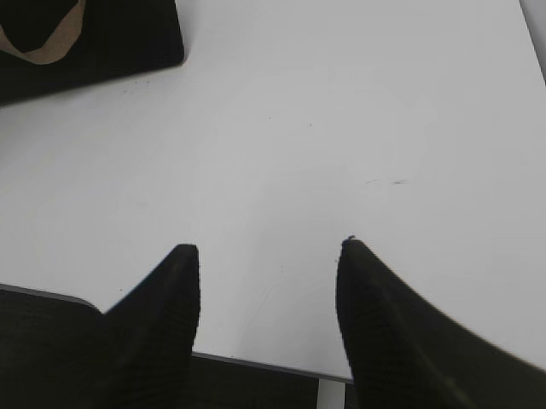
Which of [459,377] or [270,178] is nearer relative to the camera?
[459,377]

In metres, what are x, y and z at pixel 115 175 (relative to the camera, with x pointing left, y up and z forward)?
(0.132, 0.011, 0.348)

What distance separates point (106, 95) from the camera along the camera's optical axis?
39.9 centimetres

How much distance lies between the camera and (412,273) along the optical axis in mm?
323

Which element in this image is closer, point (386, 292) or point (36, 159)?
point (386, 292)

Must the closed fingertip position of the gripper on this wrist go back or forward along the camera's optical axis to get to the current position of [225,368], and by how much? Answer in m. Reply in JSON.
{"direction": "forward", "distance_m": 0.172}

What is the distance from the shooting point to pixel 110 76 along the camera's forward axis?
0.375 m

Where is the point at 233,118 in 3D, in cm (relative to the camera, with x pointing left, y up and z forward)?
(3.9, 6.6, 39.0)

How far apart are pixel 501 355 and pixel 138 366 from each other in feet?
0.191

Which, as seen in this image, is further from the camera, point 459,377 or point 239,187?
point 239,187

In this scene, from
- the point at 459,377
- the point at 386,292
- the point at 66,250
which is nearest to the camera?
the point at 459,377

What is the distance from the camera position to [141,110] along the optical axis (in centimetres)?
38.9

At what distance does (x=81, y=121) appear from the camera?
378mm

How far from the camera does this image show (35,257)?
316mm

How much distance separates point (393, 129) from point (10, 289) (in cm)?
34.4

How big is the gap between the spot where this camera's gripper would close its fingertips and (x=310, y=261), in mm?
208

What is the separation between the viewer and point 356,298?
10.1 centimetres

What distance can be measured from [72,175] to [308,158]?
199mm

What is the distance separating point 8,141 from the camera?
361 millimetres

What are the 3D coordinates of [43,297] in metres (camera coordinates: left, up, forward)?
(0.170, -0.080, 0.310)

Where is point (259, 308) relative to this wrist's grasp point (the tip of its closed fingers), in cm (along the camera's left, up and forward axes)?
(1.0, -6.1, 18.3)

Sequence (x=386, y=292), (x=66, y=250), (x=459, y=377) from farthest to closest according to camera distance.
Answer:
(x=66, y=250), (x=386, y=292), (x=459, y=377)

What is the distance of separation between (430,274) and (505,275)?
0.059m

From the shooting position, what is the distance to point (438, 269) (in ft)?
1.068

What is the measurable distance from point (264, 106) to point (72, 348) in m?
0.349

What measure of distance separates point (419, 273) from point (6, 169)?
342 millimetres

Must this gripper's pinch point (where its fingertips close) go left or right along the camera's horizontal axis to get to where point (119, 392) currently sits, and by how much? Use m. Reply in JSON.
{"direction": "left", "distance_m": 0.020}
